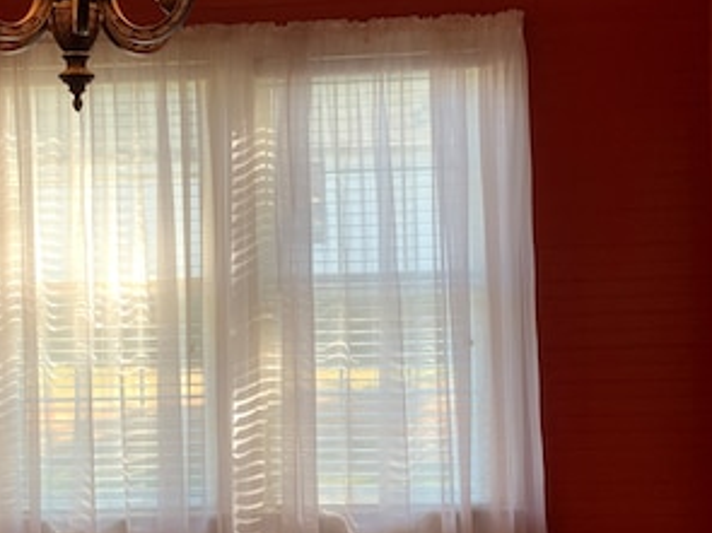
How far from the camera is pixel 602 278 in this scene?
15.0 ft

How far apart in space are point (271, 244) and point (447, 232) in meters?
0.67

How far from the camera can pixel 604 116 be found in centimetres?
456

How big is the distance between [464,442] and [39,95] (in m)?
2.11

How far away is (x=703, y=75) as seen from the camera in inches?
179

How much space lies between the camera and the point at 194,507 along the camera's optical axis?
4.51 metres

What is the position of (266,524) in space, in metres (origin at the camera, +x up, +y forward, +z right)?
(-1.00, 4.49, -0.35)

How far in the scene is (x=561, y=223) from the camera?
4574mm

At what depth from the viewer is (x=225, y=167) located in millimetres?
4465

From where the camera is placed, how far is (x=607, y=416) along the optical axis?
15.0 feet

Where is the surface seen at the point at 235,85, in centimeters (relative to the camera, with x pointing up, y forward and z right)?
(70, 447, -47)

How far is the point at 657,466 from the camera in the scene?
458 centimetres

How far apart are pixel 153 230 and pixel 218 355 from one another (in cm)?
55

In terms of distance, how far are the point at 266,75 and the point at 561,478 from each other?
76.3 inches

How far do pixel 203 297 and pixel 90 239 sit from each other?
1.62ft

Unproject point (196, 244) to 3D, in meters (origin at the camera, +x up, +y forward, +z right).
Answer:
(0.08, 4.48, -0.62)

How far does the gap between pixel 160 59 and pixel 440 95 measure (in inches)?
42.9

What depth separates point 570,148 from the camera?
4568 millimetres
